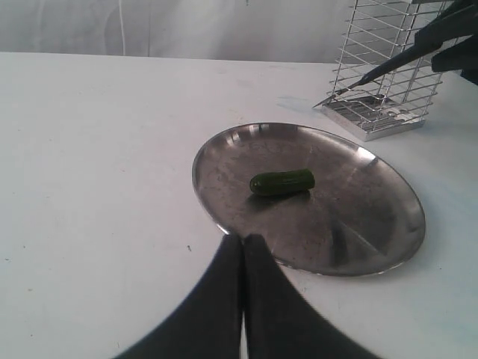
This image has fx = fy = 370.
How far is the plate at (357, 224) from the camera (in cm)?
38.8
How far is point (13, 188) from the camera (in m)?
0.356
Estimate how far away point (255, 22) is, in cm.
78.3
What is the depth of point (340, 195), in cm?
42.6
